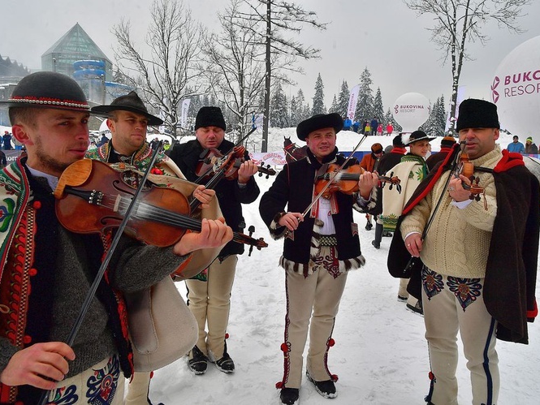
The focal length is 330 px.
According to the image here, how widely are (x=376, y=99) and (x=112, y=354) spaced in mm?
48785

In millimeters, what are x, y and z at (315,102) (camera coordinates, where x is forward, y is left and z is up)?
(48195, -6722, 14765)

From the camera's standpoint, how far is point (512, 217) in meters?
1.94

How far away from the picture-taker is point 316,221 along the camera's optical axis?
264cm

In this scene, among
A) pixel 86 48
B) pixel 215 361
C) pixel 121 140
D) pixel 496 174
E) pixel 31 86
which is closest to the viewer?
pixel 31 86

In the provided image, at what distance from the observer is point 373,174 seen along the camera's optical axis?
8.10 ft

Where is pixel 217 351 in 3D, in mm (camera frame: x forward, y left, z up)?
(3095, 501, -1418)

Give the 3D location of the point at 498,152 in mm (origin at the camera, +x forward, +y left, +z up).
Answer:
(2154, -1512, 327)

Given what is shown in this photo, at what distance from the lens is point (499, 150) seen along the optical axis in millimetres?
2172

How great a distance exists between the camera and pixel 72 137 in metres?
1.36

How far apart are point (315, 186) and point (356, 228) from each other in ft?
1.65

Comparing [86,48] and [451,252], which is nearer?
[451,252]

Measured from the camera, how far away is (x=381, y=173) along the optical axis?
18.0ft

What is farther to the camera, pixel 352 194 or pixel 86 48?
pixel 86 48

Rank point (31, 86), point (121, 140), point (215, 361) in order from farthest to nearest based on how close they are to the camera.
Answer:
point (215, 361), point (121, 140), point (31, 86)

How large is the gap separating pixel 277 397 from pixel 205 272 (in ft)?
3.97

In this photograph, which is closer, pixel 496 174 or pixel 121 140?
pixel 496 174

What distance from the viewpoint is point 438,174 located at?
7.79 feet

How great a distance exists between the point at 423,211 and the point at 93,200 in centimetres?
218

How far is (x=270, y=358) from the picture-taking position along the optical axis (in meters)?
3.18

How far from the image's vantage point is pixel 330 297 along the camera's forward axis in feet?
8.88

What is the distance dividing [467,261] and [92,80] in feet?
171

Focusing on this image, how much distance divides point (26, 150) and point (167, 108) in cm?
1364
